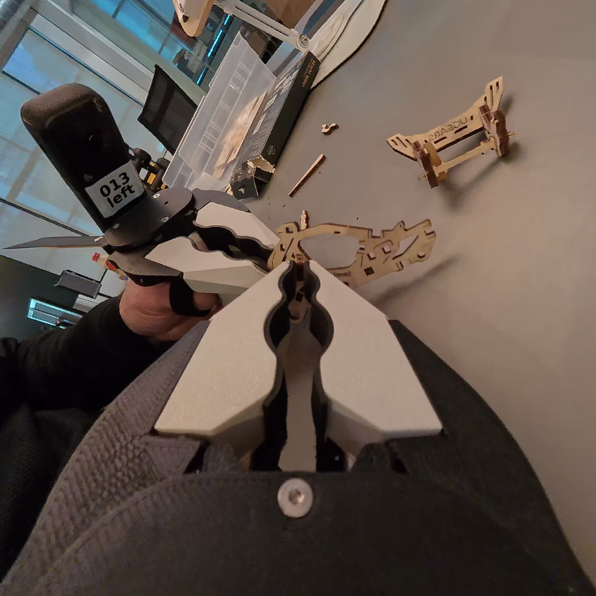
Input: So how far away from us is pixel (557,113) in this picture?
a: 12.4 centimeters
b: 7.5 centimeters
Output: a
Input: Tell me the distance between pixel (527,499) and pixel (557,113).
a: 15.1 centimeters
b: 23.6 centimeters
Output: a
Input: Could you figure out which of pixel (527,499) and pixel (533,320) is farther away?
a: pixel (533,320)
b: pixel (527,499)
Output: a
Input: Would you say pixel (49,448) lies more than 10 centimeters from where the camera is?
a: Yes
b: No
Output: a
